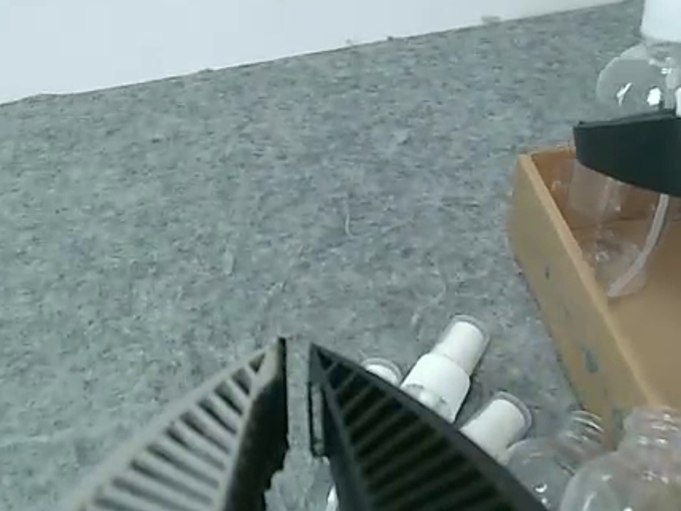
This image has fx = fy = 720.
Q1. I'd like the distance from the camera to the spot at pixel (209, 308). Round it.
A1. 0.32 meters

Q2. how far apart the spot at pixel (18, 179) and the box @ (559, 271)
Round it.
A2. 0.28 meters

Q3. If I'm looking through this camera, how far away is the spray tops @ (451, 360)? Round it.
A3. 0.28 meters

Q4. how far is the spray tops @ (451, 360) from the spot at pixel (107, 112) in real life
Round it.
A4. 0.27 meters

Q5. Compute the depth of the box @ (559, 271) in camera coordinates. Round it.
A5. 0.28 meters

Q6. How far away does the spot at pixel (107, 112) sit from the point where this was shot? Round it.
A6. 0.43 meters

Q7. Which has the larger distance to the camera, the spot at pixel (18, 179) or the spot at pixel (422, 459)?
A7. the spot at pixel (18, 179)

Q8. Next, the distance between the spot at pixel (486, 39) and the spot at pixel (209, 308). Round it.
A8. 0.26 meters

